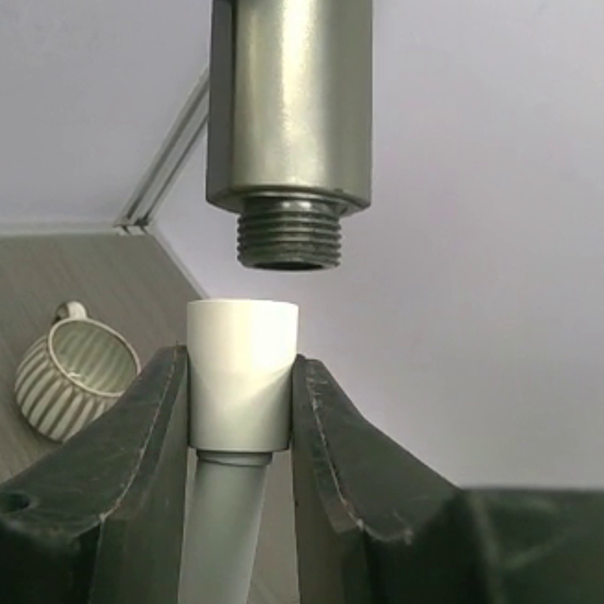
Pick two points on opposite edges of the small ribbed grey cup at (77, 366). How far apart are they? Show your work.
Real size: about 10.6 cm
Edge pixels: (33, 425), (108, 328)
Apparent size = sqrt((108 - 33)^2 + (425 - 328)^2) = 123 px
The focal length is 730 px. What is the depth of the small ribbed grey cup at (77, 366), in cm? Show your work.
Depth = focal length * real size / apparent size = 730 * 10.6 / 123 = 62.9 cm
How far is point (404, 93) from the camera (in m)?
0.759
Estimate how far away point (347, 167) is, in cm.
13.4
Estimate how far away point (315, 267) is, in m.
0.137
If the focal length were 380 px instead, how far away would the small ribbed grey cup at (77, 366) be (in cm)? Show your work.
Depth = focal length * real size / apparent size = 380 * 10.6 / 123 = 32.7 cm
